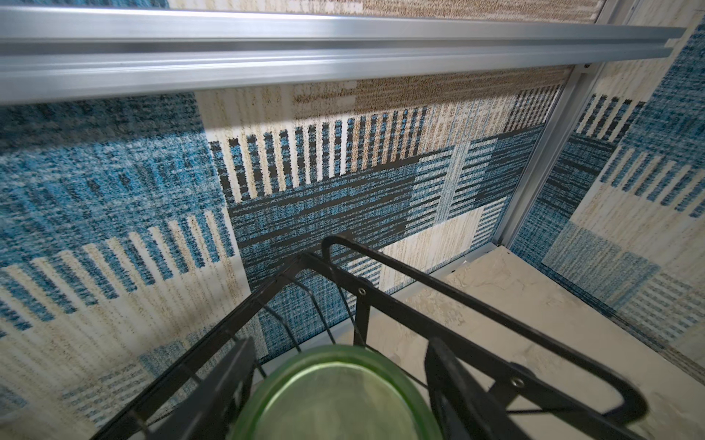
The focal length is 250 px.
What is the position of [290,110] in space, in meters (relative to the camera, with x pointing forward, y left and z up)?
(0.219, 0.044, 0.086)

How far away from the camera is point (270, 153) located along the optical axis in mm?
229

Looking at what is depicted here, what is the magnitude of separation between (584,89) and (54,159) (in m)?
0.647

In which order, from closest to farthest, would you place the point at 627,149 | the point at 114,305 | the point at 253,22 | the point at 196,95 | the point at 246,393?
the point at 246,393 < the point at 253,22 < the point at 196,95 < the point at 114,305 < the point at 627,149

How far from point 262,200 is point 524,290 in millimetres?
505

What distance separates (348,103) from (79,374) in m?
0.354

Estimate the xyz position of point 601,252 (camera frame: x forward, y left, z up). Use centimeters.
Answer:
(45.2, -47.9, -6.7)

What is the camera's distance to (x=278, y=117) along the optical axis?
0.216 metres

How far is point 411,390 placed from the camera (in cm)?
7.9

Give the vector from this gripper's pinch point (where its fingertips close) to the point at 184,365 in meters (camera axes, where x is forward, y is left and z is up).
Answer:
(0.034, 0.082, -0.024)

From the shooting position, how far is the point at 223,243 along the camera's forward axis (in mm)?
248

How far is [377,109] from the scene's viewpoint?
0.868 feet

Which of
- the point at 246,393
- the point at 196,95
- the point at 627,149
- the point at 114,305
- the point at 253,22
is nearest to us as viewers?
the point at 246,393

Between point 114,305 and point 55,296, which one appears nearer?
point 55,296

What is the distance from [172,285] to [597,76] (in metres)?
0.654

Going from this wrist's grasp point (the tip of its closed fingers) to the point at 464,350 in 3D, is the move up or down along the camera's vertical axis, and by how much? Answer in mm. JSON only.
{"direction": "down", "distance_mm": 24}

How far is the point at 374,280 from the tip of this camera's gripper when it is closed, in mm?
345

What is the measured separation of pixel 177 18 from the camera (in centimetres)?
10.6

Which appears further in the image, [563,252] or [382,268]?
[563,252]

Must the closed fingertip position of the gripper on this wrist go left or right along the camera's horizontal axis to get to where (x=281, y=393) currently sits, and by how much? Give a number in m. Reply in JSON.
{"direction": "left", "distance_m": 0.020}

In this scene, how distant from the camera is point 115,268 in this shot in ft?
0.681

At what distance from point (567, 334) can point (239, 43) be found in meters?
0.577

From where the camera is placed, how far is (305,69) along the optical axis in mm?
140

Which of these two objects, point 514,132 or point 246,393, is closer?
point 246,393

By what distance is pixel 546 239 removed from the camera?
0.525 m

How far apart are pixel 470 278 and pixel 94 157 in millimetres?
553

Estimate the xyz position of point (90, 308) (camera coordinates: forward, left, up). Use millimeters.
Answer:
(213, 215, -77)
